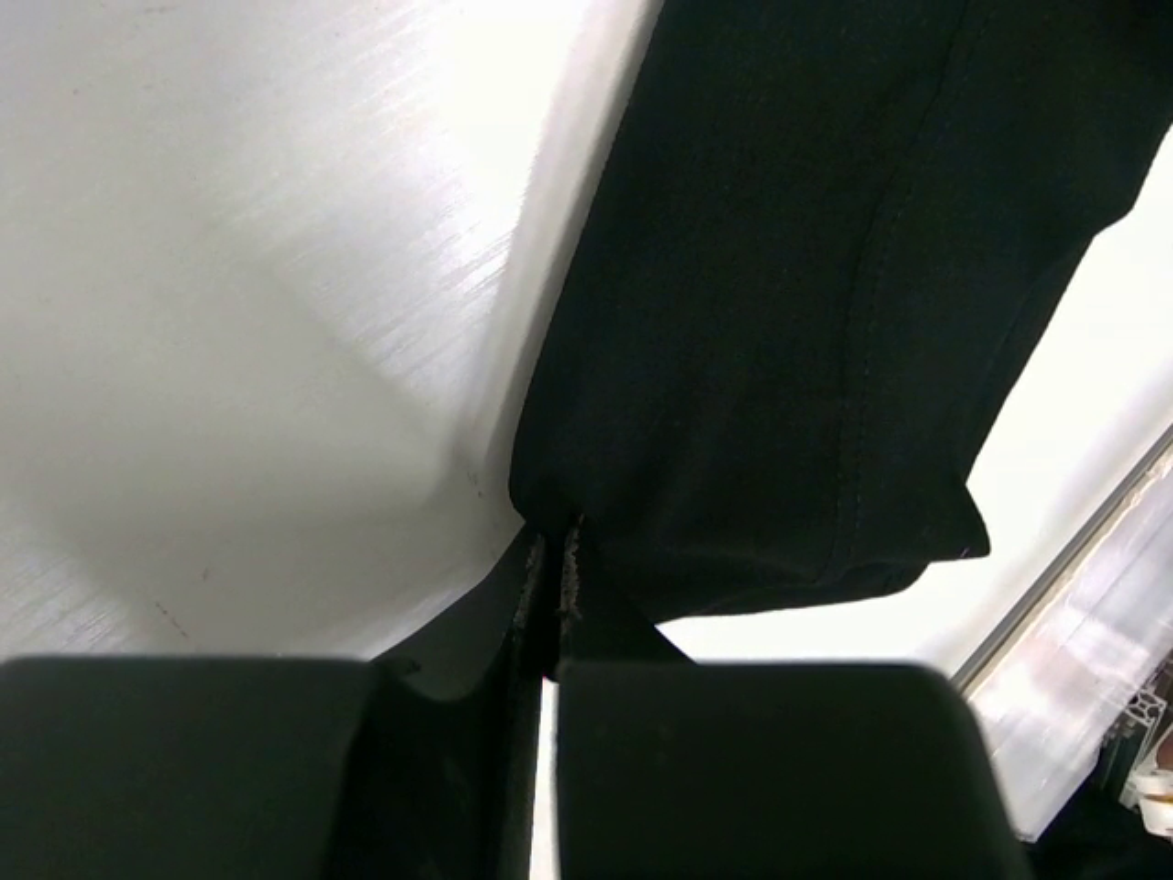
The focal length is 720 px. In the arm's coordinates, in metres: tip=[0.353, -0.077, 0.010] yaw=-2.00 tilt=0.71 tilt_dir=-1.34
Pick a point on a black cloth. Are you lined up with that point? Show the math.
Black cloth: at (853, 200)
Where the gripper would land if lowered straight down: (557, 527)
Gap right in the picture ≈ 0.074 m
Gap up in the picture ≈ 0.060 m
Picture right, in the arm's axes = (cos(yaw), sin(yaw)) = (cos(-2.00), sin(-2.00)) = (-0.416, -0.909)
Picture up, in the arm's axes = (-sin(yaw), cos(yaw)) = (0.909, -0.416)
Move = gap right * picture right + gap up * picture up = 0.074 * (-0.416, -0.909) + 0.060 * (0.909, -0.416) = (0.024, -0.092) m
Goal = tip + move = (0.353, -0.077) + (0.024, -0.092) = (0.377, -0.169) m
Distance to move = sqrt(0.024^2 + (-0.092)^2) = 0.095 m
Lined up (within 0.02 m)? 0.095 >= 0.02, so no
